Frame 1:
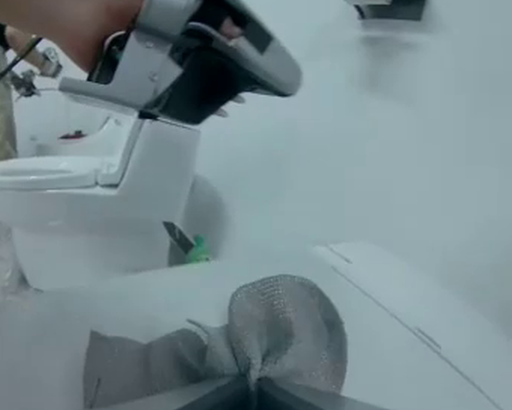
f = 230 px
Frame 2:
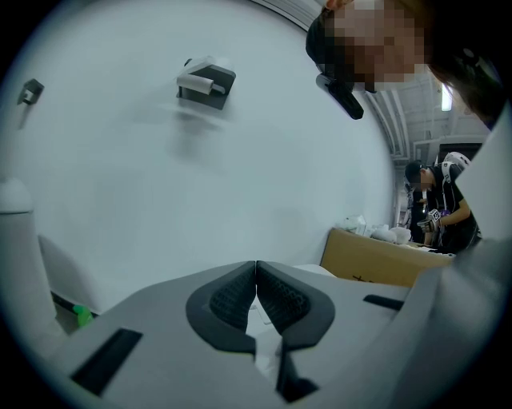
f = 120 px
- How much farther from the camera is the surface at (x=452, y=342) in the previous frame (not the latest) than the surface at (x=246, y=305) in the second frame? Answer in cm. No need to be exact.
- 8 centimeters
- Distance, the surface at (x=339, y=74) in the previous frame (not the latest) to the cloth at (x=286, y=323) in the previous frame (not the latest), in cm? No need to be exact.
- 67 centimeters
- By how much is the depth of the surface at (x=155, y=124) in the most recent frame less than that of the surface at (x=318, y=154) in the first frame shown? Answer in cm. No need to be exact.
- 34 centimeters
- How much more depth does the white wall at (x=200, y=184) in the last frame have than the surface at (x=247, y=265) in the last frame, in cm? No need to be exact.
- 27 centimeters
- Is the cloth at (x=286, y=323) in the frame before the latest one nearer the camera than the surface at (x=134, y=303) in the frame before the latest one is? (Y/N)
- Y
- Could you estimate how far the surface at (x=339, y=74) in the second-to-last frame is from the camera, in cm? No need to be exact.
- 59 centimeters
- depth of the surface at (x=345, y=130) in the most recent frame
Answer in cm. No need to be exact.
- 68 centimeters
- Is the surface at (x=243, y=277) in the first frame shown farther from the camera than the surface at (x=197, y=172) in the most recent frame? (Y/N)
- N
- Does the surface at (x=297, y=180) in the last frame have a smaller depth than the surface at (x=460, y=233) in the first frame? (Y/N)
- N
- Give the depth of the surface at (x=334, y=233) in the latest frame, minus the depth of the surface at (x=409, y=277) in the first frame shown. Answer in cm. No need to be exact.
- 35 centimeters
